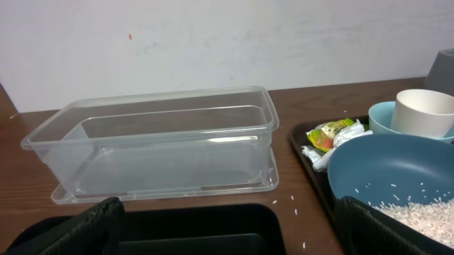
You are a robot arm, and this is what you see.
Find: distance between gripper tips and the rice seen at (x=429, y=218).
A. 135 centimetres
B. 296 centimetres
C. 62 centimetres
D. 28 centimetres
D.
